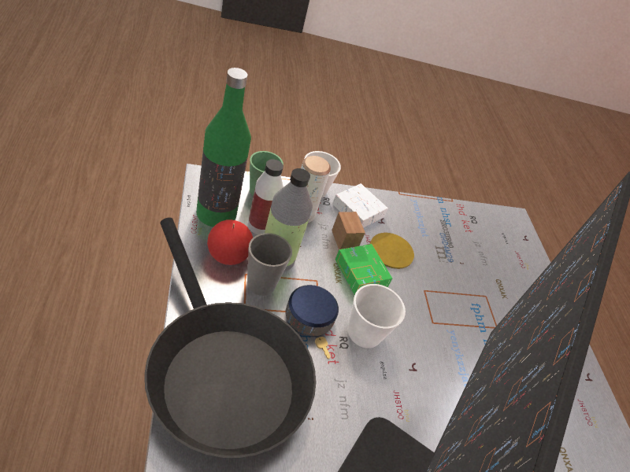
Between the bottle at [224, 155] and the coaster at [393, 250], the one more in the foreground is the bottle.
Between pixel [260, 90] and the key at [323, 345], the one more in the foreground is the key at [323, 345].
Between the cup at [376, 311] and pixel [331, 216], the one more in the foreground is the cup at [376, 311].
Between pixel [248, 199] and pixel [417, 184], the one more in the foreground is pixel [248, 199].
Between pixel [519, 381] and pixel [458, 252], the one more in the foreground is pixel [519, 381].
